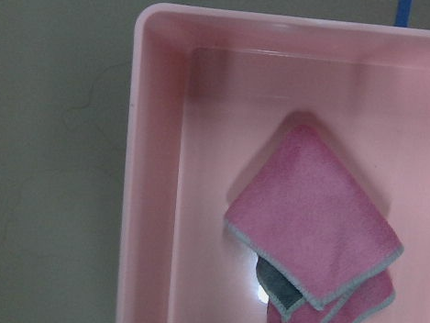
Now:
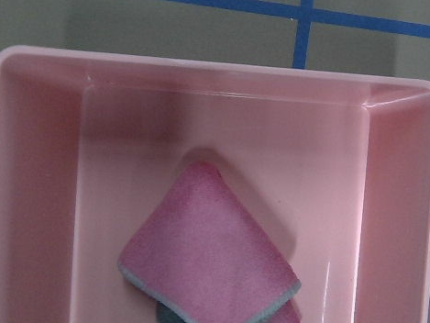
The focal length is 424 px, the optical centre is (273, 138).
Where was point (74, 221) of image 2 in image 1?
[177, 180]
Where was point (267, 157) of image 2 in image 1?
[365, 122]
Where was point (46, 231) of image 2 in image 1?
[161, 188]
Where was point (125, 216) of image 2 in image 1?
[225, 176]
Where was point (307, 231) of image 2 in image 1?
[401, 197]
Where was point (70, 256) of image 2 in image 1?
[173, 213]
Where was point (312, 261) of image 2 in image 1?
[405, 226]
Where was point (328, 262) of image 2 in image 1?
[421, 228]
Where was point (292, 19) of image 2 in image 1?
out of view
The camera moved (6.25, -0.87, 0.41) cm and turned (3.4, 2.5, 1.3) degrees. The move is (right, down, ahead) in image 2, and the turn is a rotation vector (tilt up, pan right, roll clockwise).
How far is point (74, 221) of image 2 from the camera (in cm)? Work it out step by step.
Same point in image 1: (177, 180)
Lens distortion: small
Without the rotation = (177, 180) rotated by (-3.4, -2.5, -1.3) degrees = (158, 209)
Disparity in x = 158 - 74 = 84 px
Pixels from centre = 158 - 273 = -115 px
Depth = (focal length × move right - pixels from centre × move ahead) / disparity = (424 × 6.25 - (-115) × 0.41) / 84 = (2650 - (-47.15)) / 84 = 2697.15 / 84 = 32.1 cm
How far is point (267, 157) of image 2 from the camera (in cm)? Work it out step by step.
Same point in image 1: (365, 122)
Lens distortion: small
Without the rotation = (365, 122) rotated by (-3.4, -2.5, -1.3) degrees = (346, 145)
Disparity in x = 346 - 267 = 79 px
Pixels from centre = 346 - 273 = 73 px
Depth = (focal length × move right - pixels from centre × move ahead) / disparity = (424 × 6.25 - 73 × 0.41) / 79 = (2650 - 29.93) / 79 = 2620.07 / 79 = 33.2 cm
